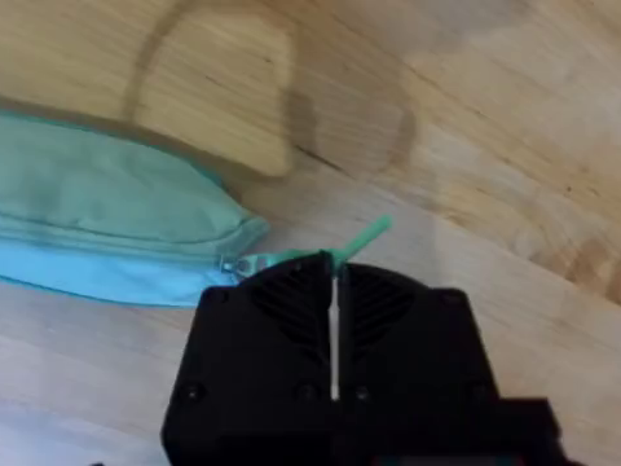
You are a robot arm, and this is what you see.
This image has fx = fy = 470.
Question: Which of the bag @ (53, 206) and the spot at (497, 357) is the camera farther from?
Answer: spot at (497, 357)

Question: Which one's nearer, the spot at (192, 22) or the spot at (298, 198)?
Answer: spot at (192, 22)

Question: What's the as-the-crow-flies distance from the bag @ (53, 206) to the spot at (263, 198)? (Unit: centimetres) Just the number.
Answer: 10.3

Question: From the viewpoint of this shot, is the spot at (320, 162) under 20 centimeters away?
Answer: no

Question: does the camera sit more than 14 centimeters from the spot at (263, 198)
Answer: yes

Question: Camera-to-spot at (471, 295) range? (Unit: centimetres) Just the number.
Answer: 30.3

Question: Need depth of the spot at (608, 184) from the camera. (Unit: centimetres) Just the number.
Answer: 28.0

